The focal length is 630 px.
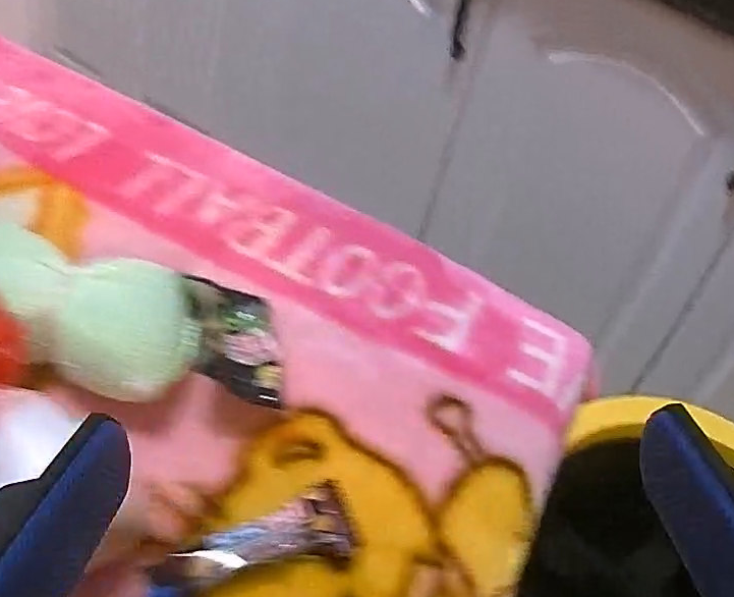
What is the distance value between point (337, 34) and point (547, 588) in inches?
30.20

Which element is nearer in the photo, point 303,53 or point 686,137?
point 686,137

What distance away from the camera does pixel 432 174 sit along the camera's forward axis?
2.910ft

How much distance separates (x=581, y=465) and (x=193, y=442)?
0.856 ft

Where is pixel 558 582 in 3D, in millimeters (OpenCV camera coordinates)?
(166, 252, 495)

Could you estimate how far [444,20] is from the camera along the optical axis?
754mm

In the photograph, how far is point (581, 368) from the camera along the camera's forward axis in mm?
343

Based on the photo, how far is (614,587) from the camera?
0.468 metres

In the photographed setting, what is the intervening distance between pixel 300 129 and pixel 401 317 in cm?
73.4

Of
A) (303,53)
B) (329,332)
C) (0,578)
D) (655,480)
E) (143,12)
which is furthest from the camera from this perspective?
(143,12)

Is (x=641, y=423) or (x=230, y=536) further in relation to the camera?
(x=641, y=423)

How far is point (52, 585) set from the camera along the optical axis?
8.1 centimetres

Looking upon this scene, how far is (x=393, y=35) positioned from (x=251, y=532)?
74.9 cm

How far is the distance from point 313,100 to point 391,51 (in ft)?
0.582

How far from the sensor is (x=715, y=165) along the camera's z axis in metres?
0.637

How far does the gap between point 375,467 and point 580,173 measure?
1.967 feet

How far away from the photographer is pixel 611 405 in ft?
1.240

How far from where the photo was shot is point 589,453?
0.385 m

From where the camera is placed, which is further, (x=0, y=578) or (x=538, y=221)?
(x=538, y=221)

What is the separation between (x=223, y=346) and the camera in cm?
25.9

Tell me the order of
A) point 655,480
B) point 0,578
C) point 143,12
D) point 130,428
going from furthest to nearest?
point 143,12
point 130,428
point 655,480
point 0,578

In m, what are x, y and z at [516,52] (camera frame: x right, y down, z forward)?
(0.186, -0.302, 0.719)

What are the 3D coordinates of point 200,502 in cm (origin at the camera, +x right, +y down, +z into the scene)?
(-6.5, 8.0, 23.1)
